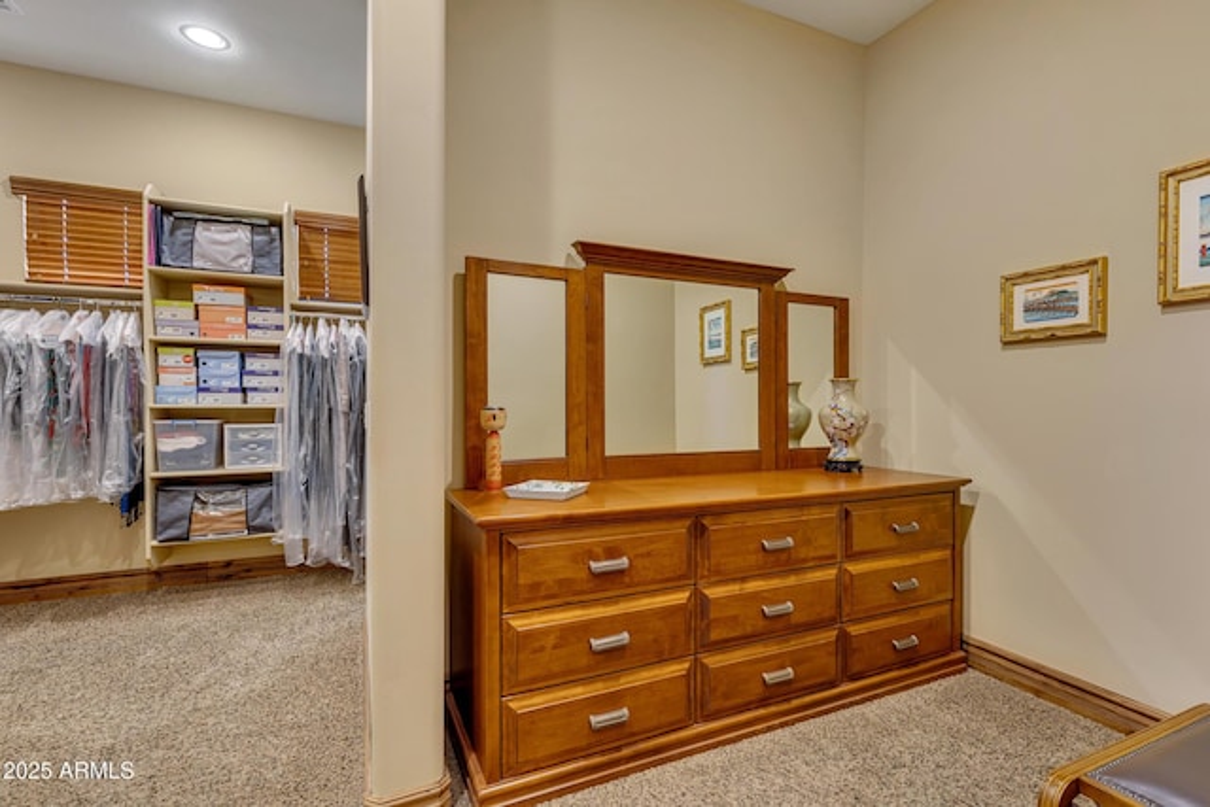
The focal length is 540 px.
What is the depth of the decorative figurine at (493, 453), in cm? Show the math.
Opposite edges: (493, 406), (493, 491)
True size ≈ 30.2 cm
Apparent size = 491 - 406 = 85 px
Depth = focal length · true size / apparent size = 540 · 30.2 / 85 = 191.9 cm
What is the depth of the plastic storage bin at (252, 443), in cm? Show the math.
Opposite edges: (223, 446), (280, 446)
True size ≈ 34.4 cm
Apparent size = 280 - 223 = 57 px
Depth = focal length · true size / apparent size = 540 · 34.4 / 57 = 325.9 cm
